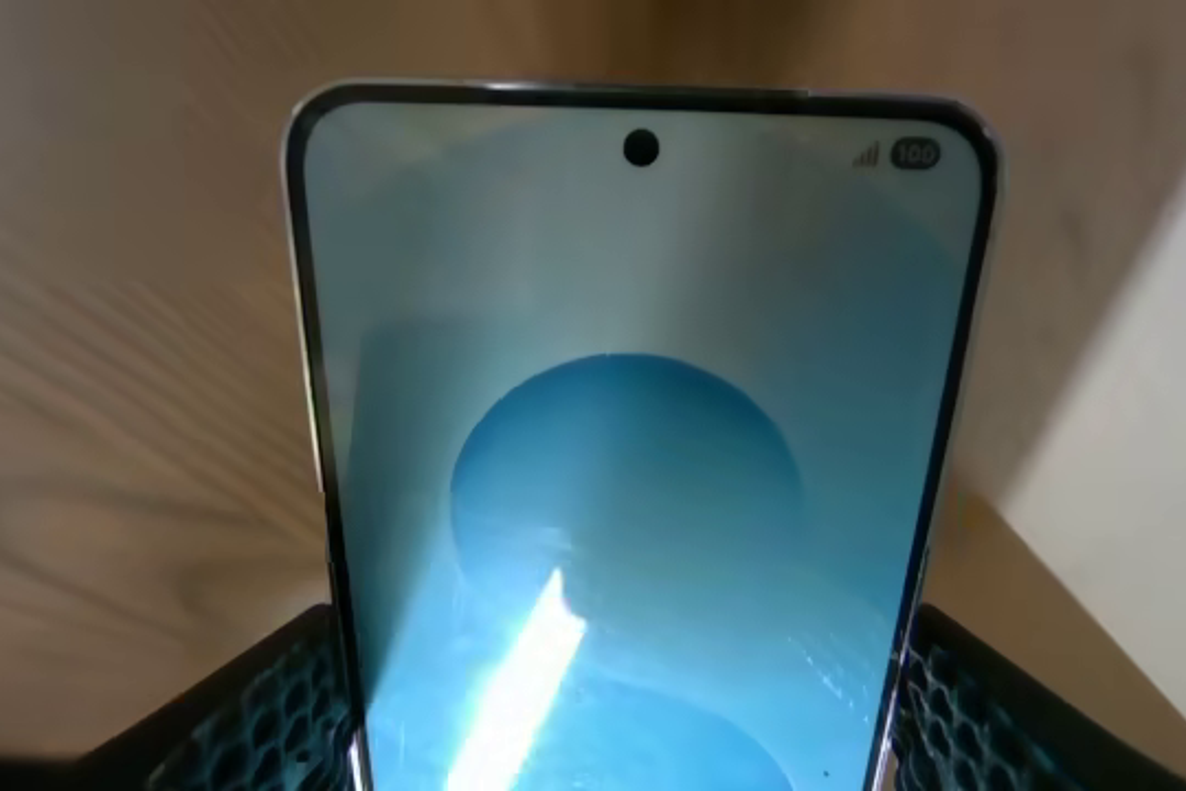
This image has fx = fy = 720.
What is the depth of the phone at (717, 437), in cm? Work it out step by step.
Real span ≈ 7.2 cm
Endpoints: (315, 437), (947, 437)
Apparent span = 947 - 315 = 632 px
Distance = focal length · real span / apparent span = 720 · 7.2 / 632 = 8.2 cm
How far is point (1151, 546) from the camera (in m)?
0.705
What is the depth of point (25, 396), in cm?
20.8
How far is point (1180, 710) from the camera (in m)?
0.821
